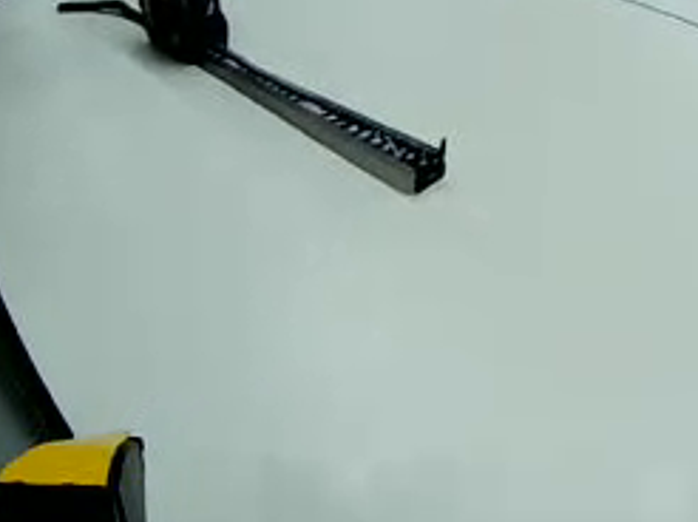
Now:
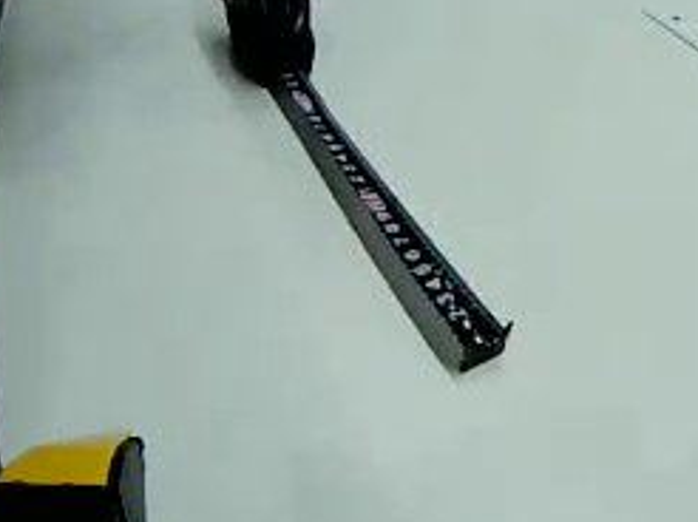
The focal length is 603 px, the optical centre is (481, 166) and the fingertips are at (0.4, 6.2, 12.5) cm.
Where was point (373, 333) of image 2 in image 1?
[334, 189]
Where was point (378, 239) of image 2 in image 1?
[323, 127]
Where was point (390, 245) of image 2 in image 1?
[333, 127]
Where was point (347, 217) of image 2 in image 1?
[292, 124]
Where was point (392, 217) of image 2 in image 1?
[329, 111]
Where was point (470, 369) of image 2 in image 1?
[422, 190]
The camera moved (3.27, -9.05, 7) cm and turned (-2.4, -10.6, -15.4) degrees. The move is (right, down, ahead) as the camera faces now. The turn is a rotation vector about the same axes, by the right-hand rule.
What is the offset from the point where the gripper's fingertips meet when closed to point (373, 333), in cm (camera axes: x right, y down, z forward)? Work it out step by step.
Same point in image 1: (334, 189)
Lens distortion: small
With the camera's turn undone = (334, 189) rotated by (2.4, 10.6, 15.4) degrees = (450, 140)
Shift in y = 140 - 333 = -193 px
Pixels from centre = 140 - 166 = -26 px
Depth = (focal length * move down - pixels from centre * move ahead) / shift = (603 * (-9.05) - (-26) * 7) / (-193) = (-5457.15 - (-182)) / (-193) = -5275.15 / (-193) = 27.3 cm
Right of the camera ~ -5.1 cm
Down from the camera ~ 7.9 cm
From the fingertips = (right, down, depth) - fingertips = (-5.1, 7.9, 27.3) - (0.4, 6.2, 12.5) = (-5.5, 1.7, 14.8) cm
Between the fingers? no
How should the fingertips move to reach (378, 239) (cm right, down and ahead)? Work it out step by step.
Same point in image 1: (323, 127)
Lens distortion: small
With the camera's turn undone = (323, 127) rotated by (2.4, 10.6, 15.4) degrees = (455, 78)
Shift in y = 78 - 239 = -161 px
Pixels from centre = 78 - 166 = -88 px
Depth = (focal length * move down - pixels from centre * move ahead) / shift = (603 * (-9.05) - (-88) * 7) / (-161) = (-5457.15 - (-616)) / (-161) = -4841.15 / (-161) = 30.1 cm
Right of the camera = (x - centre x) * depth / focal length = (378 - 481) * 30.1 / 603 = -5.1 cm
Down from the camera = (y - centre y) * depth / focal length = (239 - 166) * 30.1 / 603 = 3.6 cm
From the fingertips = (right, down, depth) - fingertips = (-5.1, 3.6, 30.1) - (0.4, 6.2, 12.5) = (-5.5, -2.6, 17.6) cm
Between the fingers? no
